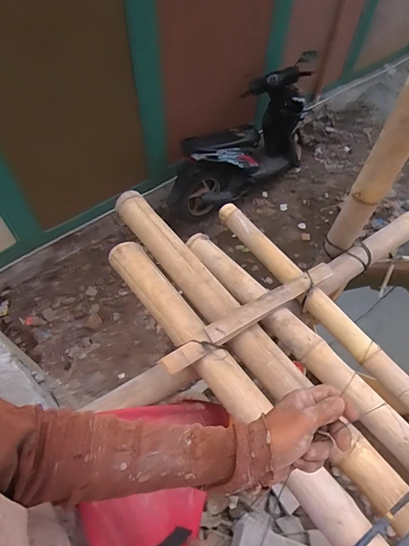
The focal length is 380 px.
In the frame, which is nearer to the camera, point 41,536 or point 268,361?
point 41,536

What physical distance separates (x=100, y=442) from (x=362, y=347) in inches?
19.68

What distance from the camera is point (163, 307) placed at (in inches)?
27.27

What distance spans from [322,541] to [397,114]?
2.462 m

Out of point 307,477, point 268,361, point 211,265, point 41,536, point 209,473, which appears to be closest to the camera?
point 209,473

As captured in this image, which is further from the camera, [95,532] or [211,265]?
[211,265]

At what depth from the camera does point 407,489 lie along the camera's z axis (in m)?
0.530

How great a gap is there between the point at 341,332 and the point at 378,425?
0.172 metres

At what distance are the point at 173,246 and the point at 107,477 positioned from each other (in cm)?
47.3

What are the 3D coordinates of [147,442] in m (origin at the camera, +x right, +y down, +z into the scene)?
(-0.056, 0.166, 0.363)

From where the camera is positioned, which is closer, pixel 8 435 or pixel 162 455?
pixel 8 435

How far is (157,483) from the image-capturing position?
363 millimetres

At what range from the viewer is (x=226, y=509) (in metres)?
2.359

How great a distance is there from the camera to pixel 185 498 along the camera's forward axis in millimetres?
588

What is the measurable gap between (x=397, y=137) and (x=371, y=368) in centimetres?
39.0

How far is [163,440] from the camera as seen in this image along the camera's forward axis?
1.197 feet

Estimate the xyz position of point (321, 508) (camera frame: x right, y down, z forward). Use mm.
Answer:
(163, 328, 508)

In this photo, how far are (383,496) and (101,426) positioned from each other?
1.406 ft

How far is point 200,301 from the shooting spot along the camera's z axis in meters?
0.701

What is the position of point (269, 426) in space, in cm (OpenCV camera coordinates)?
(6.2, 14.7, 35.4)

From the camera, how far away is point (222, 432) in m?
0.362

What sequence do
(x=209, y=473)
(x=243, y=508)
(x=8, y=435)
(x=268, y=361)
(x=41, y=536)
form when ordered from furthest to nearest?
(x=243, y=508), (x=268, y=361), (x=41, y=536), (x=209, y=473), (x=8, y=435)

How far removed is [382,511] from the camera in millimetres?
521
